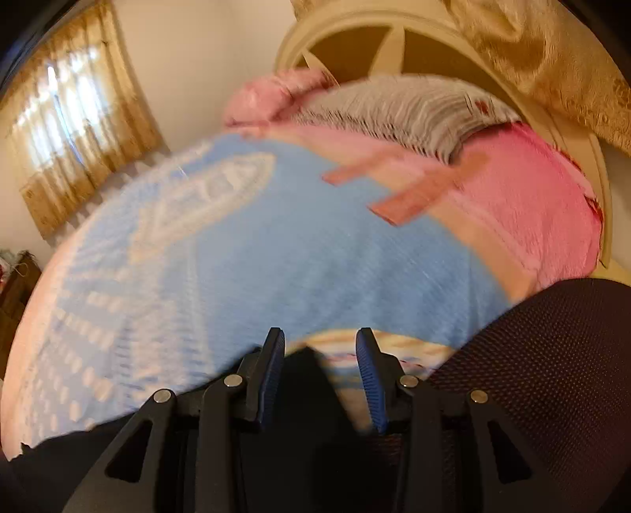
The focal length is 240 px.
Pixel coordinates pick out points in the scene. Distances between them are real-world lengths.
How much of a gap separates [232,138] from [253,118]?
137 mm

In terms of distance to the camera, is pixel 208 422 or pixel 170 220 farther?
pixel 170 220

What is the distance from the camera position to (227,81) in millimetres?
1572

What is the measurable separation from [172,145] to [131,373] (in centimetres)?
222.1

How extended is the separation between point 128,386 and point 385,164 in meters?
0.463

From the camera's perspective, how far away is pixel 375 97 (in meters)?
0.458

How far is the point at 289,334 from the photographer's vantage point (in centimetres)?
19.3

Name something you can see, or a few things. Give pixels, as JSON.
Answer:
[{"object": "arched headboard", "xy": [378, 23]}]

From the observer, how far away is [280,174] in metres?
0.419

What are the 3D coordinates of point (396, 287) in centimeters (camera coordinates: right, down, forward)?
(6.9, 1.4, 20.2)

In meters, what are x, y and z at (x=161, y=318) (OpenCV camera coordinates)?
(-0.177, 0.053, 0.232)

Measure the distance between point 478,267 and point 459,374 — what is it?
0.384ft

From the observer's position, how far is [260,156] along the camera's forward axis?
52.7cm

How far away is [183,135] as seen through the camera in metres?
1.680

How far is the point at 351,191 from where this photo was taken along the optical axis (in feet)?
1.042

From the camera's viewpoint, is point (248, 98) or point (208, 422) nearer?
point (208, 422)

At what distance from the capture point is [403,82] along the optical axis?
1.463 ft

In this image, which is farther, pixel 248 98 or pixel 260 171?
pixel 248 98
